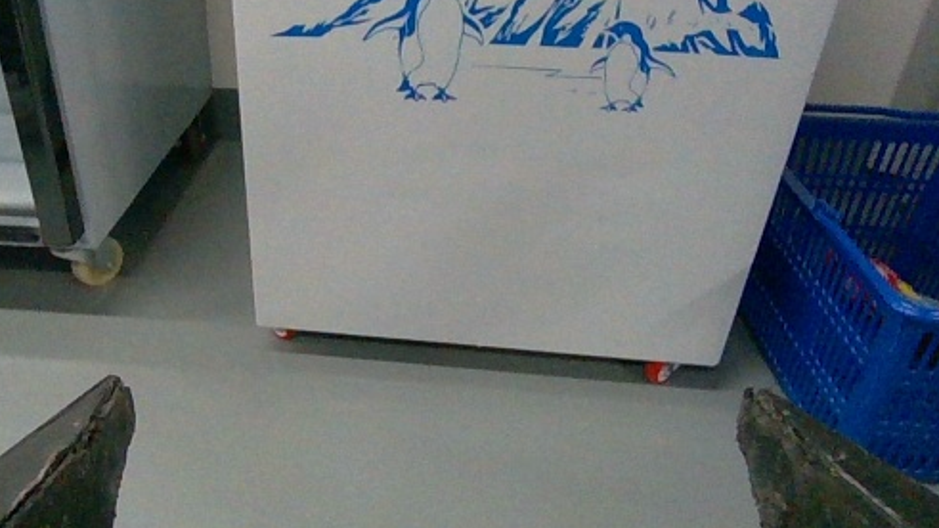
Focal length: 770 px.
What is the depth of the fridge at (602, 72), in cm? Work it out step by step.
Physical span: about 49.2 cm
Endpoints: (238, 72), (811, 72)
Span in the image = 811 - 238 = 573 px
Distance from the camera = focal length * physical span / span in the image = 770 * 49.2 / 573 = 66.1 cm
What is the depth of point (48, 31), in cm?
72.4
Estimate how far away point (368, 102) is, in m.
0.696
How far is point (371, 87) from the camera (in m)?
0.688
